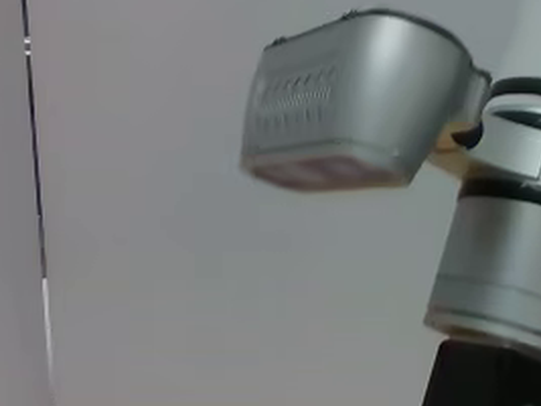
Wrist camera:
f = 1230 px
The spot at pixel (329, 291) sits 863 millimetres from the camera.
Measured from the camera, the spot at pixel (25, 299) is 892 millimetres away.
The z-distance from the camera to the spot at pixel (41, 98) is 915 millimetres.
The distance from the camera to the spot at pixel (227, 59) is 876 millimetres.
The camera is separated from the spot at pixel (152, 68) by 892 millimetres.
